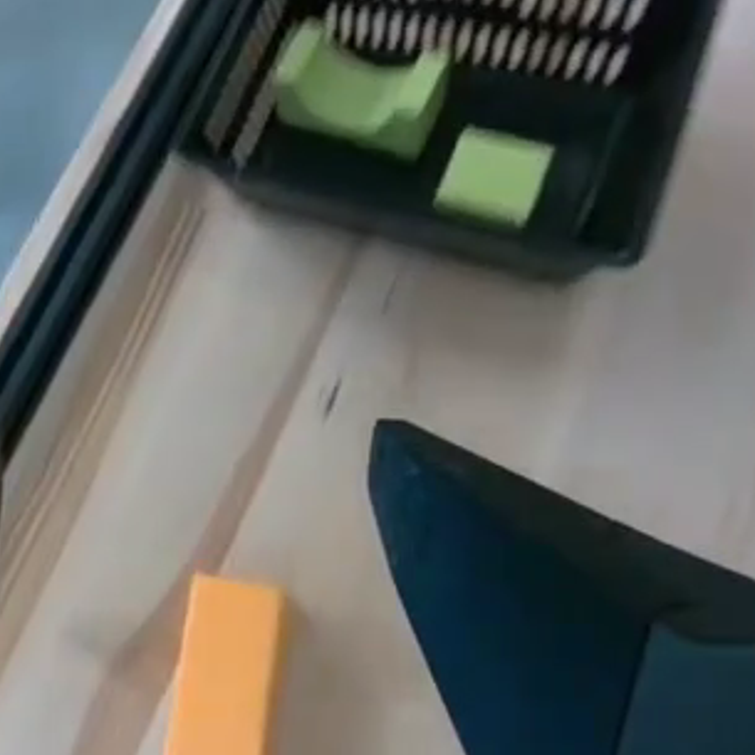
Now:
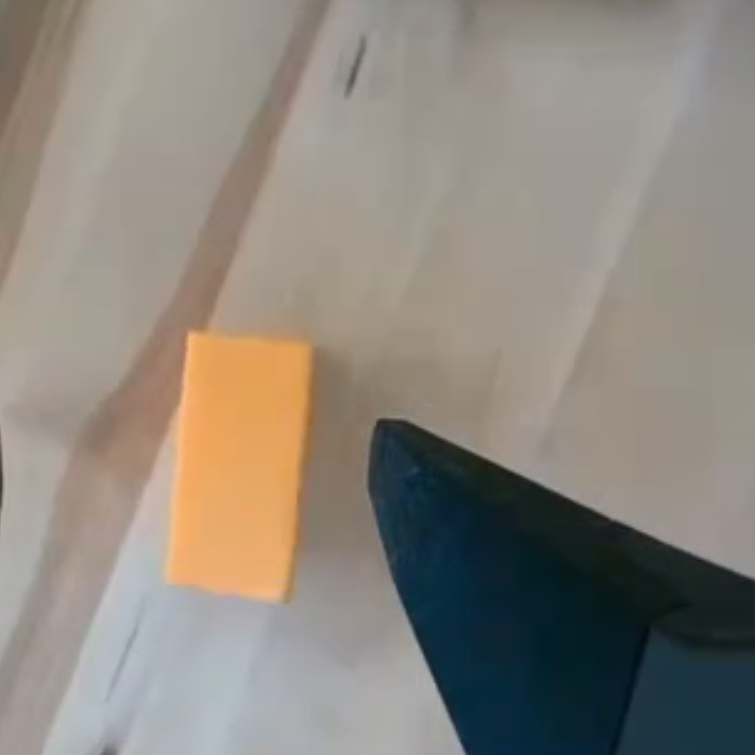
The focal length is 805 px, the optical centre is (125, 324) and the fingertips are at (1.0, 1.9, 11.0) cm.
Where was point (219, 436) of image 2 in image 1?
[211, 653]
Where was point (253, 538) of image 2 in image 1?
[234, 735]
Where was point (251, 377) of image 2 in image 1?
[235, 610]
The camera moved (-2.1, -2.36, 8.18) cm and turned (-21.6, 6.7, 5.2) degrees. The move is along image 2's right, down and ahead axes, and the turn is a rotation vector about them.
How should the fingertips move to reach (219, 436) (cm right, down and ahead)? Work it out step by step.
Match in image 1: (211, 653)
Lens distortion: small
Corrected for the turn = (211, 653) rotated by (21.6, -6.7, -5.2) degrees = (127, 328)
Parallax in y = 328 − 436 = -108 px
Pixels from centre = 328 − 324 = 4 px
Depth = (focal length × move down − pixels from centre × move ahead) / parallax = (805 × (-2.36) − 4 × 8.18) / (-108) = (-1899.8 − 32.72) / (-108) = -1932.52 / (-108) = 17.9 cm
Right of the camera = (x − centre x) × depth / focal length = (219 − 125) × 17.9 / 805 = 2.1 cm
Down from the camera = (y − centre y) × depth / focal length = (436 − 324) × 17.9 / 805 = 2.5 cm
Offset = (right, down, depth) − fingertips = (2.1, 2.5, 17.9) − (1.0, 1.9, 11.0) = (1.1, 0.6, 6.9) cm
Between the fingers? no
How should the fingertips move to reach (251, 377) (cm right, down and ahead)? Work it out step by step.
Match in image 1: (235, 610)
Lens distortion: small
Corrected for the turn = (235, 610) rotated by (21.6, -6.7, -5.2) degrees = (146, 288)
Parallax in x = 146 − 251 = -105 px
Pixels from centre = 146 − 125 = 21 px
Depth = (focal length × move right − pixels from centre × move ahead) / parallax = (805 × (-2.1) − 21 × 8.18) / (-105) = (-1690.5 − 171.78) / (-105) = -1862.28 / (-105) = 17.7 cm
Right of the camera = (x − centre x) × depth / focal length = (251 − 125) × 17.7 / 805 = 2.8 cm
Down from the camera = (y − centre y) × depth / focal length = (377 − 324) × 17.7 / 805 = 1.2 cm
Offset = (right, down, depth) − fingertips = (2.8, 1.2, 17.7) − (1.0, 1.9, 11.0) = (1.8, -0.7, 6.7) cm
Between the fingers? no
